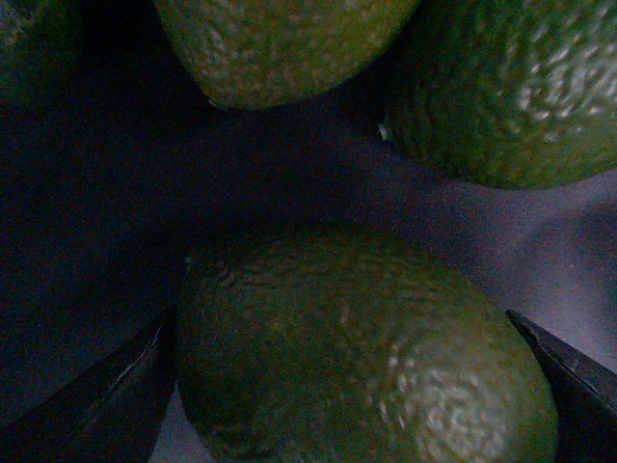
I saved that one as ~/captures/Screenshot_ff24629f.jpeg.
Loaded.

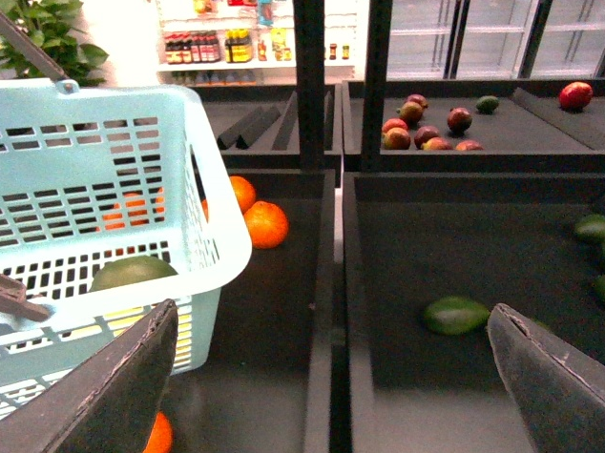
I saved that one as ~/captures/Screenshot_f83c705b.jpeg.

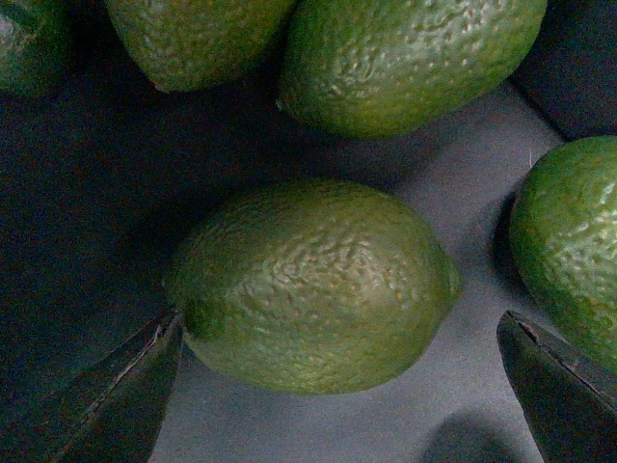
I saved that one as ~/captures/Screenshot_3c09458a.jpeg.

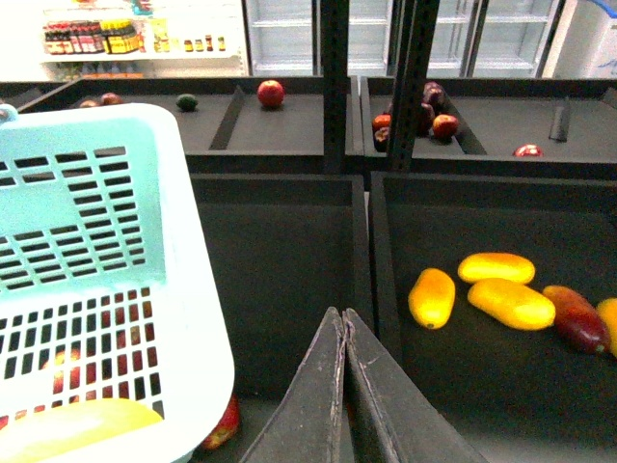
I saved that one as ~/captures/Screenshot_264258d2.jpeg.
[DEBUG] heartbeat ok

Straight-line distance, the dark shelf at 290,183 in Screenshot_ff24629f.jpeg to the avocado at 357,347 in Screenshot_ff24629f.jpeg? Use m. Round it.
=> 0.06
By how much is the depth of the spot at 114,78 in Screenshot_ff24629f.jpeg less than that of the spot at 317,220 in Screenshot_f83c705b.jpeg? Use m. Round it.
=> 0.62
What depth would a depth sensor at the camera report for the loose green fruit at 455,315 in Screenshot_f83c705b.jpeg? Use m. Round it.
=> 0.55
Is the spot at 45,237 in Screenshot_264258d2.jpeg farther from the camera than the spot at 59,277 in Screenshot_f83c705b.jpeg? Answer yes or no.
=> no
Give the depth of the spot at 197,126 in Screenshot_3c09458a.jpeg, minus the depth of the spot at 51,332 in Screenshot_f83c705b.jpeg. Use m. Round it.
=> -0.08
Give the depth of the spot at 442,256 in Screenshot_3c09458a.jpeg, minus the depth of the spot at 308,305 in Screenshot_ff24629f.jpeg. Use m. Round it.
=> 0.04
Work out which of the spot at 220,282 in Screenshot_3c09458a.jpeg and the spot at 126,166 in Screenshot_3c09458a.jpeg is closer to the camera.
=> spot at 220,282 in Screenshot_3c09458a.jpeg
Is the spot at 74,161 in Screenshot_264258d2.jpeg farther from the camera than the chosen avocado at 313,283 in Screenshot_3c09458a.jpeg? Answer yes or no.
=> yes
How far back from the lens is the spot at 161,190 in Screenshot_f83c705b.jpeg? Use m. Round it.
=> 0.49
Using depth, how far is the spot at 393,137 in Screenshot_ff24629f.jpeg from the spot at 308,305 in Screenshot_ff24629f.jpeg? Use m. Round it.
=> 0.05
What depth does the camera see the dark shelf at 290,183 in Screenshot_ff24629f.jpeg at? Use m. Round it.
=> 0.11
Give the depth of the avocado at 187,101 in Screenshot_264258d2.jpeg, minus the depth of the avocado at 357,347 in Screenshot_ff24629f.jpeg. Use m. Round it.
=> 1.31
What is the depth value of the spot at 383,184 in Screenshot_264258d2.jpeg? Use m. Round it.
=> 0.83
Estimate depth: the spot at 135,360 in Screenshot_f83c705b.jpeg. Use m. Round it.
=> 0.08
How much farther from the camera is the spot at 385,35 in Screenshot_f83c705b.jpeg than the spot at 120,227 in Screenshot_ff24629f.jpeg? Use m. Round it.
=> 0.57
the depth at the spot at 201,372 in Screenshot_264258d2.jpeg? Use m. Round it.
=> 0.18
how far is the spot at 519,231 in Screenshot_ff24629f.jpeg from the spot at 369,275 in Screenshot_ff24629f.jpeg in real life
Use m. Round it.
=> 0.06
